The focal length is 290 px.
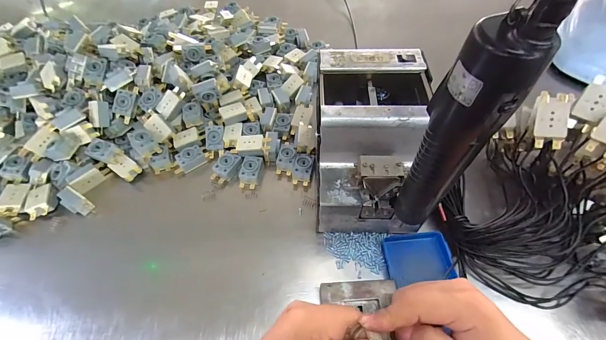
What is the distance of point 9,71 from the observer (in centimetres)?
51.9

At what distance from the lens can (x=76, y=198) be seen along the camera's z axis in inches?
15.34

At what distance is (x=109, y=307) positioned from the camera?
331 millimetres

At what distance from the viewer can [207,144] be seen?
44.1 cm

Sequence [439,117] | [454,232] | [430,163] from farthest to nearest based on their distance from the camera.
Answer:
[454,232]
[430,163]
[439,117]

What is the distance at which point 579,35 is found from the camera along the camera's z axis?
1.671ft

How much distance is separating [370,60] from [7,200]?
49.1 cm

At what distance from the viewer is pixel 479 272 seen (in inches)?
13.12

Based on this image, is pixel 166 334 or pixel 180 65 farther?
pixel 180 65

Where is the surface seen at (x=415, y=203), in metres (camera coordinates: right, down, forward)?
(0.101, 0.030, 0.263)

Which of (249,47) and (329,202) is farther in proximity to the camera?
(249,47)

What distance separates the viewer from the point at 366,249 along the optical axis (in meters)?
0.354

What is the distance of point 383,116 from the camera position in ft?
0.941

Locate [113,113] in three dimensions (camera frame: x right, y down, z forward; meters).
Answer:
(-0.285, -0.085, 0.440)

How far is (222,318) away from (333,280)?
0.424 feet

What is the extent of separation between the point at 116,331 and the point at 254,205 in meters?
0.201

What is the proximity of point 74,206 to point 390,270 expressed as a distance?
0.413 meters

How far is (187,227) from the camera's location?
391 millimetres

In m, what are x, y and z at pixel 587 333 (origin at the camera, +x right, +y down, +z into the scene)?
(0.306, 0.177, 0.315)

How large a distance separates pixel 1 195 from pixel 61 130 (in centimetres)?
10.9

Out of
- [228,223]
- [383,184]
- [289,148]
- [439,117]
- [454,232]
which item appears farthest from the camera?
[289,148]

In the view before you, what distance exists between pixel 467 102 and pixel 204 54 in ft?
1.517

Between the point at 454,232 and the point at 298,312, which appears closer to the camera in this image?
the point at 298,312
